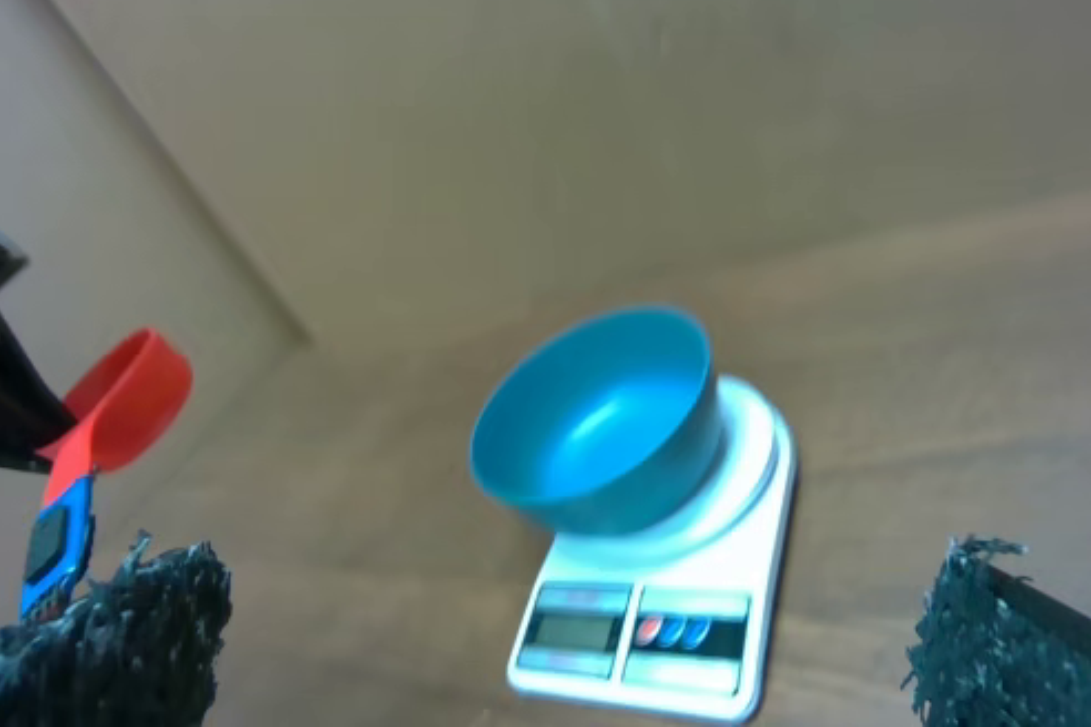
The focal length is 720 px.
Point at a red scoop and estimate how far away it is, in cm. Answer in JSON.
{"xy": [125, 402], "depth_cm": 28.1}
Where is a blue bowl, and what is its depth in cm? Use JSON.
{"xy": [597, 431], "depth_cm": 52.5}
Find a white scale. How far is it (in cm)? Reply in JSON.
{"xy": [646, 619], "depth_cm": 40.2}
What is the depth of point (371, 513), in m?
0.658
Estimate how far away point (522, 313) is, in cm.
84.4
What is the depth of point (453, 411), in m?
0.737
